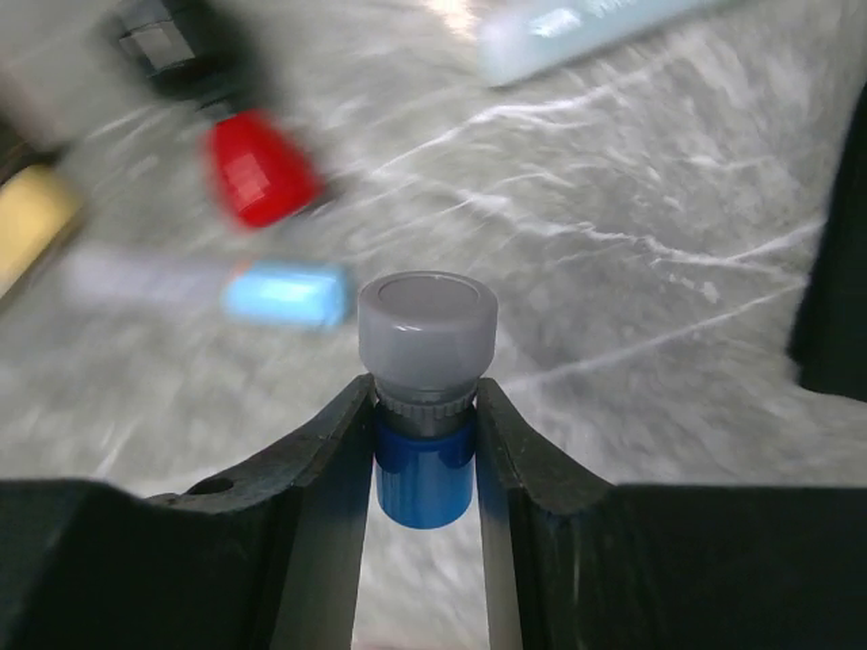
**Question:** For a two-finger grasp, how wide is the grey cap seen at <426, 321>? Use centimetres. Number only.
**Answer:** 3.1

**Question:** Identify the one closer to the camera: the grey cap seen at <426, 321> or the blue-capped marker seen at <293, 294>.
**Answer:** grey cap

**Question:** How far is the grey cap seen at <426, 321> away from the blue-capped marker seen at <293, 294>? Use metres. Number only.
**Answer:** 0.109

